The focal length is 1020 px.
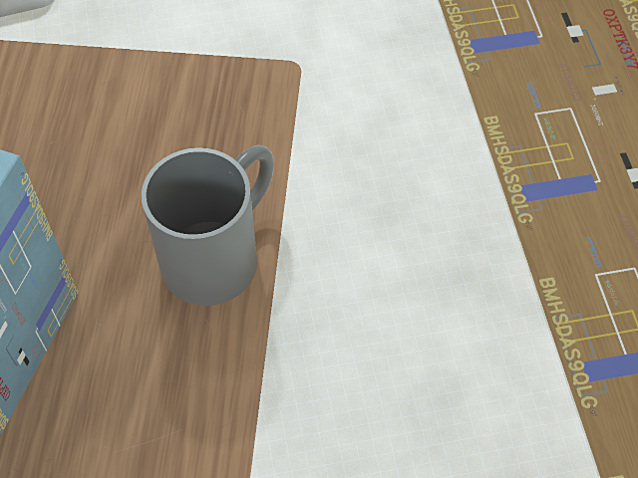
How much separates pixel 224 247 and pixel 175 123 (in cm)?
17.3

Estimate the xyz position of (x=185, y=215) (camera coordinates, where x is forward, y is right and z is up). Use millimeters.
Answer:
(710, -93, 16)

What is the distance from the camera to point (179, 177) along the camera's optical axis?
671 mm

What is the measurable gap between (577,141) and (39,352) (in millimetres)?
1395

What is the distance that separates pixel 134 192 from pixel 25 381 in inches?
6.35

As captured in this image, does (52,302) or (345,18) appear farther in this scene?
(345,18)

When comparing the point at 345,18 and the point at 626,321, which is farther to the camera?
the point at 626,321

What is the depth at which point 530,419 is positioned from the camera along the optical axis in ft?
2.15

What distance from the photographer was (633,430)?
5.206ft

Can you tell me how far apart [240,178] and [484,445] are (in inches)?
9.06

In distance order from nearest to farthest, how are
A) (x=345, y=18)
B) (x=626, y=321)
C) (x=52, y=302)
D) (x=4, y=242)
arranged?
(x=4, y=242) → (x=52, y=302) → (x=345, y=18) → (x=626, y=321)

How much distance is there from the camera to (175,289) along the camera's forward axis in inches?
27.11

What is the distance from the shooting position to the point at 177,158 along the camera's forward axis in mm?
653

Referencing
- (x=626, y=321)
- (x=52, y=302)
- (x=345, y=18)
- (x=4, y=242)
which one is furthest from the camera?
(x=626, y=321)

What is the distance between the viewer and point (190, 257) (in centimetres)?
63.9

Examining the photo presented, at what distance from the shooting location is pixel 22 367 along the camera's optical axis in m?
0.65

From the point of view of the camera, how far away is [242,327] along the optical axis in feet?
2.26

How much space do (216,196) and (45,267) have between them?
0.13 m

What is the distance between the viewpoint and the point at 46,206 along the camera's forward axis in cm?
73.6

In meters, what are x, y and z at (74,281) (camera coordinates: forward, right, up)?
(0.705, -0.169, -0.029)

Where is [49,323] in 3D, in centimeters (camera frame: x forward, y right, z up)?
(66.8, -17.7, -5.5)

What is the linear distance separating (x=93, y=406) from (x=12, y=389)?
52mm

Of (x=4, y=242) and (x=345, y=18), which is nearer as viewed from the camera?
(x=4, y=242)
